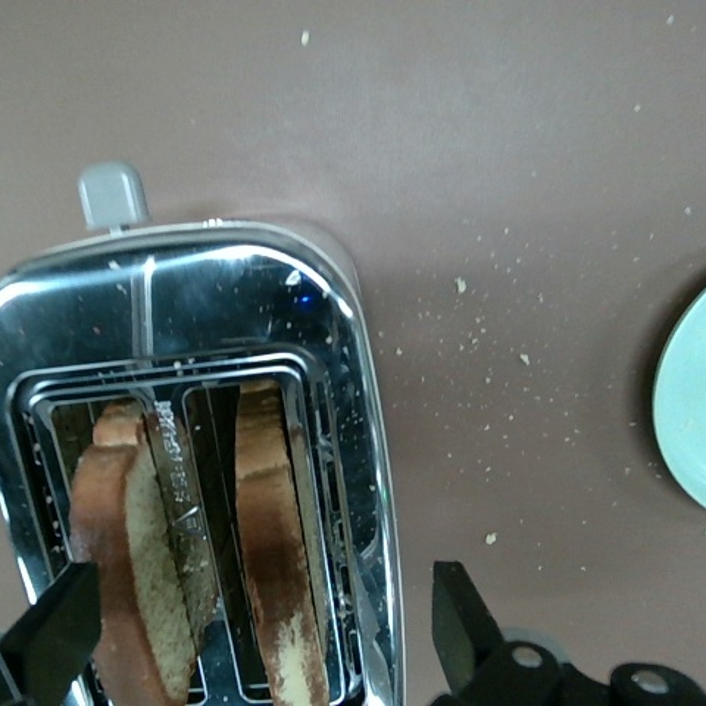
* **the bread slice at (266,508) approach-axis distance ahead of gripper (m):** 0.013
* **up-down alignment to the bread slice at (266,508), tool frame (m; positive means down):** -0.015
